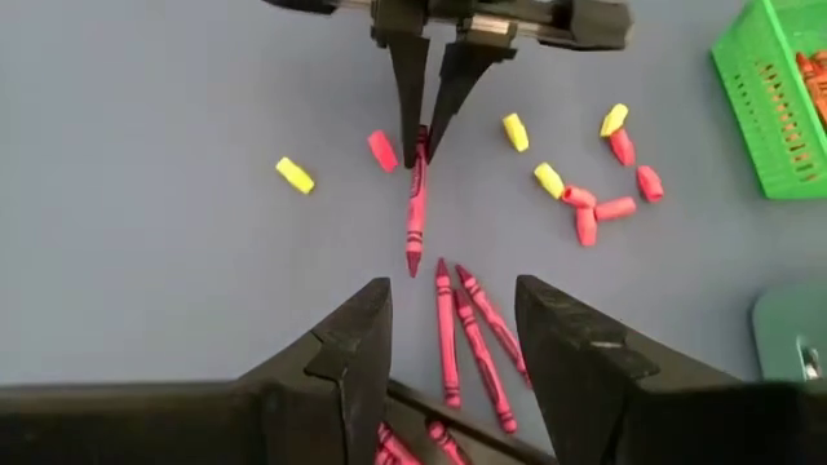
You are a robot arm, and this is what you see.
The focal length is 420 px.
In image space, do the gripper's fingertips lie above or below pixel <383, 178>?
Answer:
below
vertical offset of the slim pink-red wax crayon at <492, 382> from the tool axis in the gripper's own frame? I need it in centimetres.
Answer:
down 11.9 cm
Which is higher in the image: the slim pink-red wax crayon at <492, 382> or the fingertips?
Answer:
the fingertips
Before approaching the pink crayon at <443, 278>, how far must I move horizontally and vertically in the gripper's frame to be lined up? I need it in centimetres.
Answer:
right 0.9 cm, then down 6.3 cm
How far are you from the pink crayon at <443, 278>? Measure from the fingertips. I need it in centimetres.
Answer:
15.3 cm
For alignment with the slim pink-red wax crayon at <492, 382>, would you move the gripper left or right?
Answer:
right
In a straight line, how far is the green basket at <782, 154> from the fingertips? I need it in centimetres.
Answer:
30.2 cm
